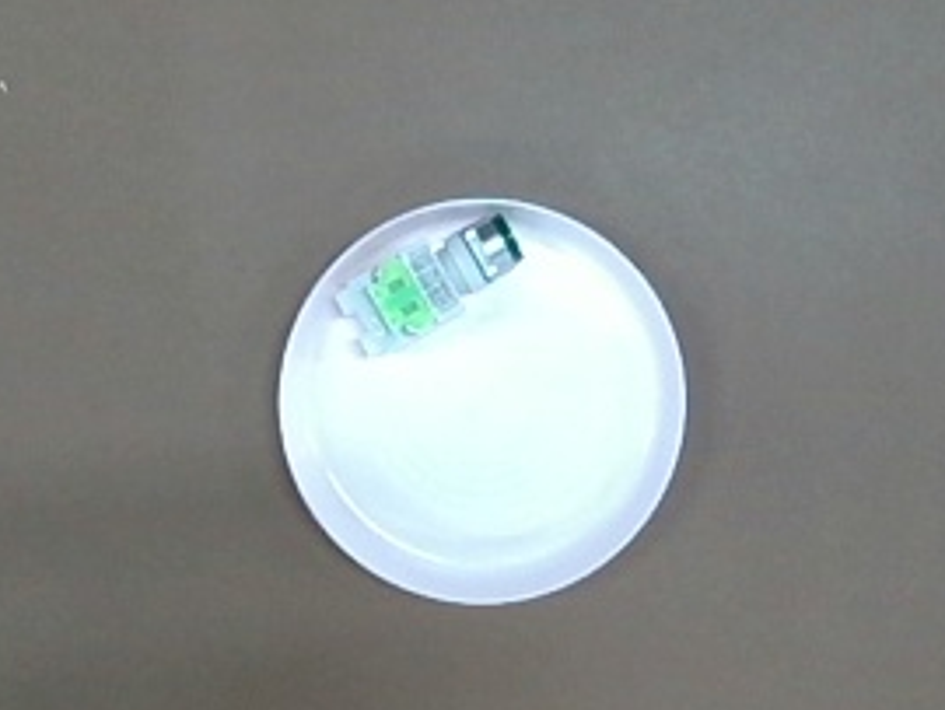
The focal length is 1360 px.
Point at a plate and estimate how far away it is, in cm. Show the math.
Pixel: (484, 463)
Endpoints: (278, 402), (684, 402)
Span in the image = 684 - 278 = 406 px
True span: about 18.5 cm
Distance from the camera = focal length * true span / span in the image = 1360 * 18.5 / 406 = 62.0 cm
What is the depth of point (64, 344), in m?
0.628
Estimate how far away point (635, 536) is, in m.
0.640
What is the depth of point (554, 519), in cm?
63.5
